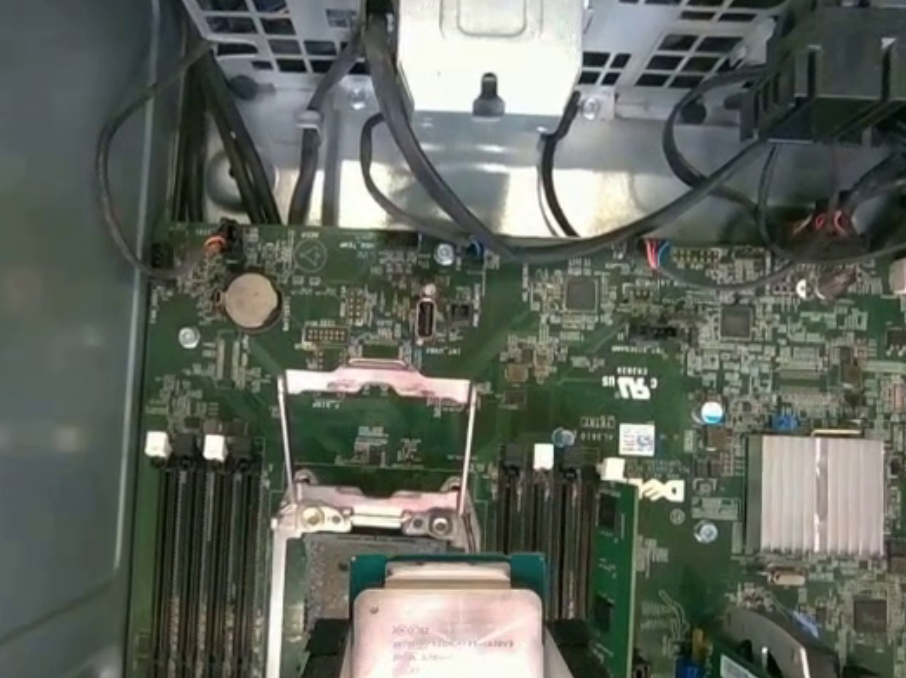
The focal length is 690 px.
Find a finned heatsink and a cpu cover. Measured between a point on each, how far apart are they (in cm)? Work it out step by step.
Finned heatsink: at (816, 498), depth ~ 24.1 cm
Cpu cover: at (377, 429), depth ~ 25.5 cm
Gap across the image ~ 15.7 cm
Depth gap = 25.5 - 24.1 = 1.4 cm
Distance = sqrt(gap across the image**2 + depth gap**2) = sqrt(15.7**2 + 1.4**2) = 15.8 cm
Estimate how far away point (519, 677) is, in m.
0.152
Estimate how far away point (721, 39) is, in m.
0.231
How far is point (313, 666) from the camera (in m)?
0.129
